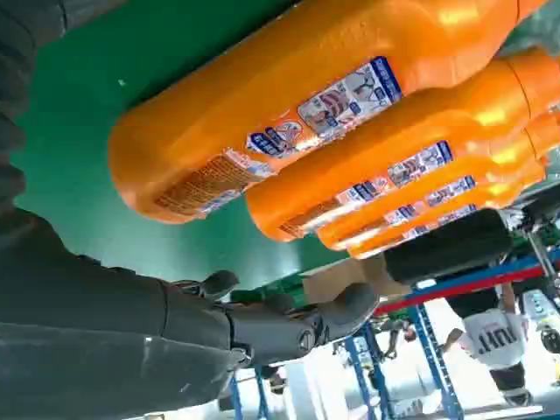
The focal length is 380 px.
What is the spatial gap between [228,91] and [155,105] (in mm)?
55

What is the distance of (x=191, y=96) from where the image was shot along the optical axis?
235mm

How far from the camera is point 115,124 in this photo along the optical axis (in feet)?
0.865

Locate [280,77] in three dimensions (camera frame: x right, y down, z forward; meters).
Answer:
(0.000, -0.075, 0.215)

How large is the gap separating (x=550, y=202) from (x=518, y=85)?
595mm

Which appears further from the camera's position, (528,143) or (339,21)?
(528,143)

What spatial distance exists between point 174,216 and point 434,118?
0.708 feet

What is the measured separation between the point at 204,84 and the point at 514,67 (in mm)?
239

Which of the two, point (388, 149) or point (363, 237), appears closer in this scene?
point (388, 149)

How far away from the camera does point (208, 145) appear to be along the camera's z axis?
239 millimetres

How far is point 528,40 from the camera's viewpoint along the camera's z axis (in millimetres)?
296

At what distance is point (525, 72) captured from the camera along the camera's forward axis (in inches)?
11.40

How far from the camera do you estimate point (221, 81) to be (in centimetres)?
22.6

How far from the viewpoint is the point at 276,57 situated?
212mm

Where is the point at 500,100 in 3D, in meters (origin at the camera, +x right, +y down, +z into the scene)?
(0.170, -0.085, 0.289)

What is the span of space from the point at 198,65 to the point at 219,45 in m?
0.020

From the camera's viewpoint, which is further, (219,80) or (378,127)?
(378,127)

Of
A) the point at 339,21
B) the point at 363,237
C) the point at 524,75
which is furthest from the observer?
the point at 363,237

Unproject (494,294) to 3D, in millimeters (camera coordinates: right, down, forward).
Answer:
(1494, 589, 2598)

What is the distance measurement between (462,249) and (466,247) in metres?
0.010

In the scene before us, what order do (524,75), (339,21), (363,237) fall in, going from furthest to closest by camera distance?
(363,237), (524,75), (339,21)

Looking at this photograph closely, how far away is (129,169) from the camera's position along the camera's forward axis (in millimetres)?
256

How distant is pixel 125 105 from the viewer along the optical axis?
0.266 metres
